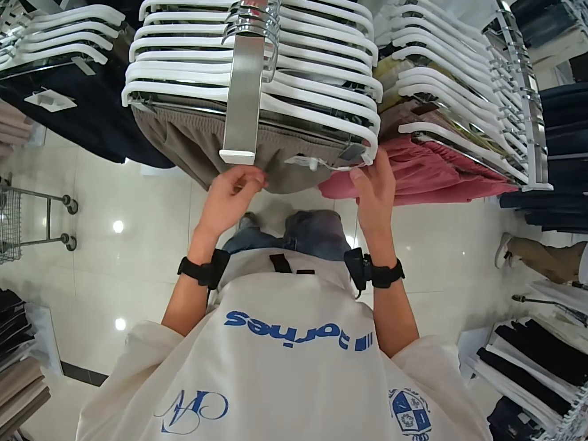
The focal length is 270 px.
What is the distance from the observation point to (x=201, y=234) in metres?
0.400

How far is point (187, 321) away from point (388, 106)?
1.605 ft

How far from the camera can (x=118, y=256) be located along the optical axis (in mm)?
1378

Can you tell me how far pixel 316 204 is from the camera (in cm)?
150.9

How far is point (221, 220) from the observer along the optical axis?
40.2 cm

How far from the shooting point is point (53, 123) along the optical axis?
1.475 feet

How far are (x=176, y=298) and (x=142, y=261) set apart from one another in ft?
4.123

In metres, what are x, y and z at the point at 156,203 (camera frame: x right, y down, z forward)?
(-0.733, -0.093, 1.333)

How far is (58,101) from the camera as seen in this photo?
357 mm

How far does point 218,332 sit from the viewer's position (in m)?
0.284

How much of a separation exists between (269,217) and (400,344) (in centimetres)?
107.1

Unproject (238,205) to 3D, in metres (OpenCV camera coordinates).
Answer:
(-0.083, -0.023, 0.407)

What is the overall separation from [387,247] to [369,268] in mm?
50

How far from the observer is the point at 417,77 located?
0.355m

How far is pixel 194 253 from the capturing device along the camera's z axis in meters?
0.394

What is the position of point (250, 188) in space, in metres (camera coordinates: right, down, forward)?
(-0.066, -0.050, 0.418)
